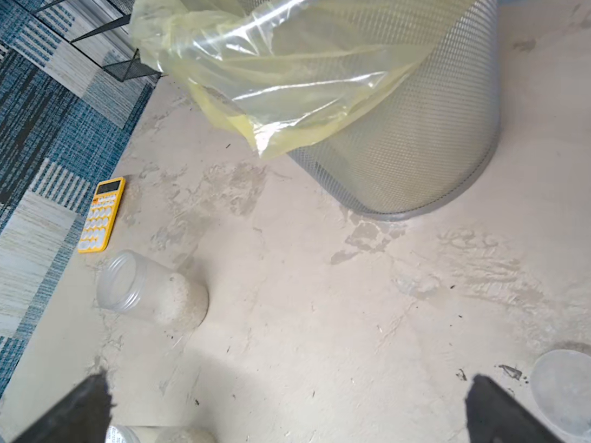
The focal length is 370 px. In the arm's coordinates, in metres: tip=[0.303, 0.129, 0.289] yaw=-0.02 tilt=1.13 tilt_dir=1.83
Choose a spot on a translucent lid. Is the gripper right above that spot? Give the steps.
Translucent lid: at (577, 393)
Spot straight below the gripper: (463, 440)
Error right in the image ≈ 0.086 m
Error up in the image ≈ 0.027 m
Image right, in the arm's axes = (cos(yaw), sin(yaw)) = (cos(-0.02), sin(-0.02)) = (1.000, -0.020)
Image up, in the arm's axes = (-sin(yaw), cos(yaw)) = (0.020, 1.000)
Move = error right × image right + error up × image up = 0.086 × (1.000, -0.020) + 0.027 × (0.020, 1.000) = (0.087, 0.025) m
New position = tip + move = (0.303, 0.129) + (0.087, 0.025) = (0.390, 0.154) m
Distance to move = √(0.087² + 0.025²) = 0.091 m
Lined up (within 0.02 m)? 0.091 ≥ 0.02, so no
